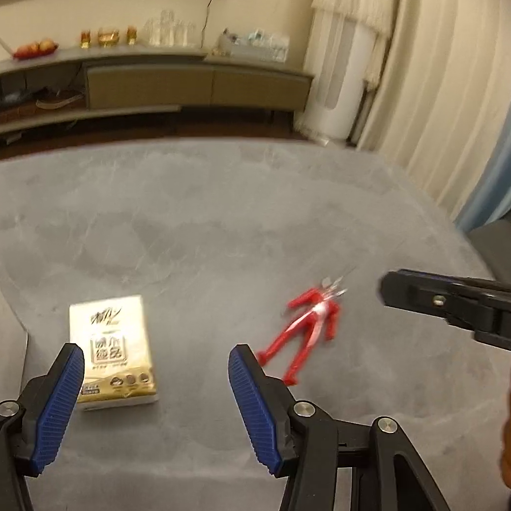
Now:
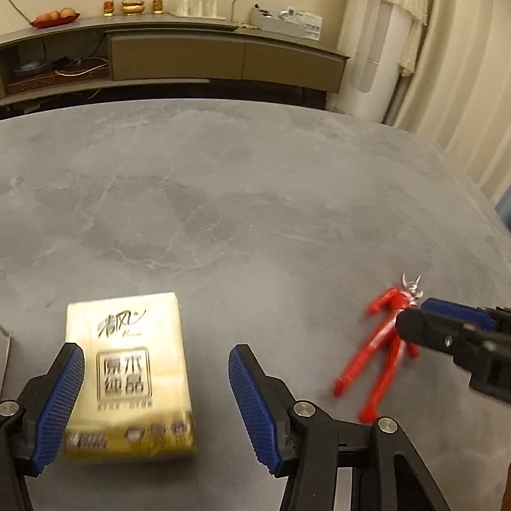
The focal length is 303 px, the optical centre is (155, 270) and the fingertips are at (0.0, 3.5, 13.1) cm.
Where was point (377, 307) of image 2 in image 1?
[298, 303]
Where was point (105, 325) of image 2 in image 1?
[95, 318]
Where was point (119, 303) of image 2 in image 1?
[103, 303]
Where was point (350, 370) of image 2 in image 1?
[269, 351]
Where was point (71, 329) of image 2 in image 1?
[72, 325]
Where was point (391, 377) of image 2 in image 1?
[307, 355]
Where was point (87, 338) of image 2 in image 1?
[84, 327]
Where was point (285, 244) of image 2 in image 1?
[226, 260]
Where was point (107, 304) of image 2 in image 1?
[95, 304]
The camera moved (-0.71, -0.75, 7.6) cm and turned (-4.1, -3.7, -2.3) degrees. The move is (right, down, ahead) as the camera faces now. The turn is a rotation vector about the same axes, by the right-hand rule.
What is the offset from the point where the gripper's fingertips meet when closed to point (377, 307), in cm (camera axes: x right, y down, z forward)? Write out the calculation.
Match in image 1: (298, 303)
Lens distortion: too large to triangulate
Estimated depth ≈ 16.0 cm
Right of the camera ≈ 14.7 cm
Down from the camera ≈ 2.4 cm
From the fingertips = (right, down, depth) - fingertips = (14.7, 2.4, 16.0) - (0.0, 3.5, 13.1) = (14.7, -1.1, 2.9) cm
Between the fingers? no
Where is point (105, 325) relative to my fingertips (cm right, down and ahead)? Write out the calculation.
Match in image 1: (95, 318)
Lens distortion: small
Corrected for the turn = (95, 318) rotated by (4.1, 3.7, 2.3) degrees = (114, 294)
Shift in y = 294 - 325 = -31 px
Pixels from centre = 294 - 270 = 24 px
Depth = (focal length * move down - pixels from centre * move ahead) / shift = (303 * (-0.75) - 24 * 7.6) / (-31) = (-227.25 - 182.4) / (-31) = -409.65 / (-31) = 13.2 cm
Right of the camera = (x - centre x) * depth / focal length = (105 - 155) * 13.2 / 303 = -2.2 cm
Down from the camera = (y - centre y) * depth / focal length = (325 - 270) * 13.2 / 303 = 2.4 cm
From the fingertips = (right, down, depth) - fingertips = (-2.2, 2.4, 13.2) - (0.0, 3.5, 13.1) = (-2.2, -1.1, 0.1) cm
Between the fingers? maybe
